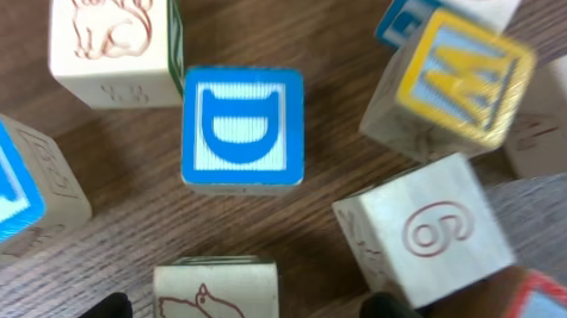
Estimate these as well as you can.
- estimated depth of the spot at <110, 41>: 9.6 cm
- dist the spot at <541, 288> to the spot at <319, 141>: 7.0 cm
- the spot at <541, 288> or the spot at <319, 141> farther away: The spot at <319, 141>
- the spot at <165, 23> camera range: 9.8 cm
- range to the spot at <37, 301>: 11.1 cm
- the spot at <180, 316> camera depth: 8.6 cm
